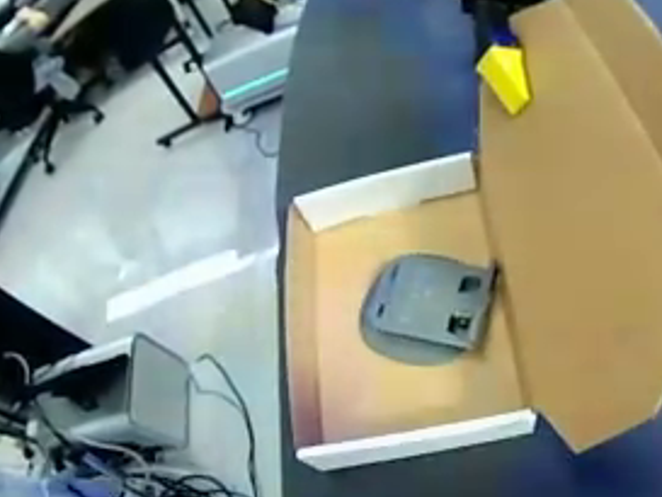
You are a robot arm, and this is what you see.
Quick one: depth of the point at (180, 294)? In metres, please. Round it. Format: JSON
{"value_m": 1.5}
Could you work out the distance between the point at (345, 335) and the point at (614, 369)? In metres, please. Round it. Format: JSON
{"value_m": 0.2}
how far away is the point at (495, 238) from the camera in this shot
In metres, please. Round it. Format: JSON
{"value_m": 0.3}
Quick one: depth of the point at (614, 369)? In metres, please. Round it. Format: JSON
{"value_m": 0.2}
